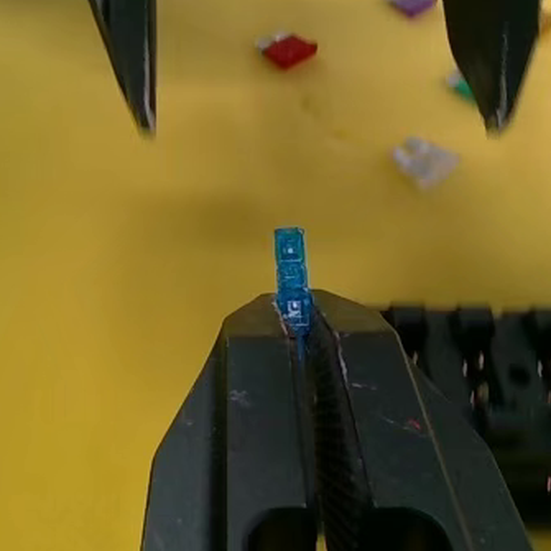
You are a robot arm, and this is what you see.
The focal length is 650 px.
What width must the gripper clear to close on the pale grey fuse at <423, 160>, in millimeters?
19 mm.
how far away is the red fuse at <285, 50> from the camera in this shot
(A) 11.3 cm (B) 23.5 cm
(B)
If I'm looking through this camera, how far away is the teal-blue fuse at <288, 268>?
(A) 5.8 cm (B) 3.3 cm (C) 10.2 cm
(C)
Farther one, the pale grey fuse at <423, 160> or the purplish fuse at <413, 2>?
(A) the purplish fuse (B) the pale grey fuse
(A)
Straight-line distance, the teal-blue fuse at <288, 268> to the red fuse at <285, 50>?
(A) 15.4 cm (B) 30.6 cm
(A)
